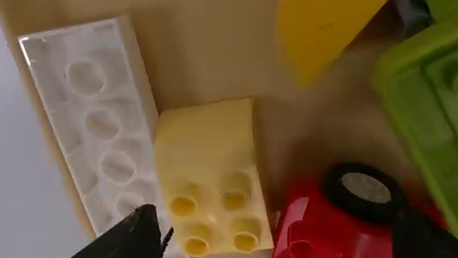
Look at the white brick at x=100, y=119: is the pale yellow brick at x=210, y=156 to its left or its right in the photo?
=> Right.
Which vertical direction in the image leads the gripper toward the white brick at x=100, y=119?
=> Up.
